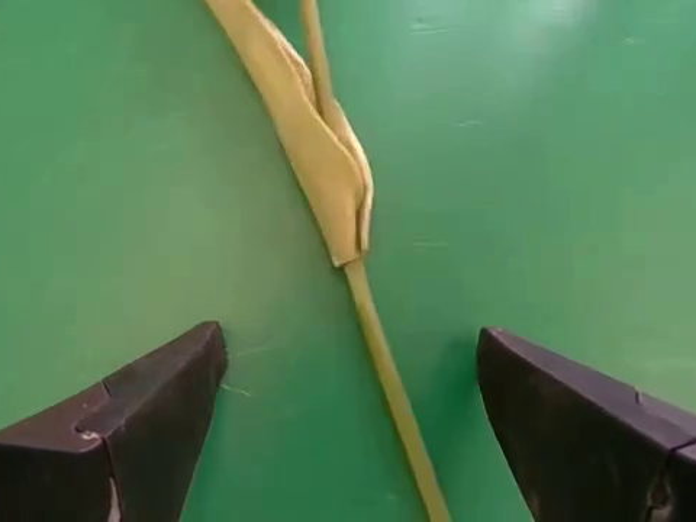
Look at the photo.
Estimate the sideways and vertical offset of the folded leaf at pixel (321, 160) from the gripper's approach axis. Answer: 3 mm left, then 41 mm up
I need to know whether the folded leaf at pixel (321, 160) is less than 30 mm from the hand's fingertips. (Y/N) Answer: N
